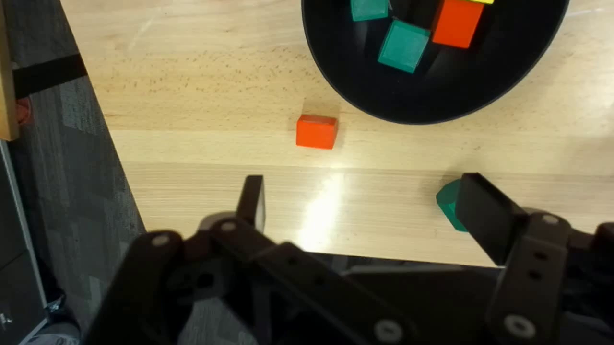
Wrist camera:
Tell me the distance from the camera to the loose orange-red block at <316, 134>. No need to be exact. 348 millimetres
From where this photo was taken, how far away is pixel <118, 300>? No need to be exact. 82 millimetres
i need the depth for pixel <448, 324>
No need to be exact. 78 millimetres
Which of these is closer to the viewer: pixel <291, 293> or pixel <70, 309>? Pixel <291, 293>
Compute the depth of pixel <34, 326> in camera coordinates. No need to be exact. 1890 millimetres
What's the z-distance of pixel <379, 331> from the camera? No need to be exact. 67 millimetres
